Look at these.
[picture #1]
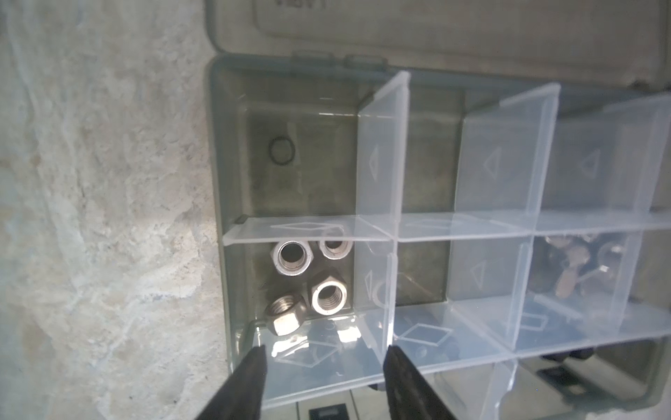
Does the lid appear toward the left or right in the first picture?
right
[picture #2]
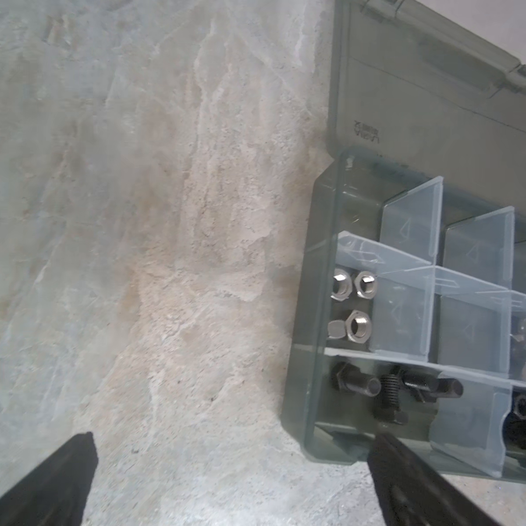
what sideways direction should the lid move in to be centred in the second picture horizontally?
left
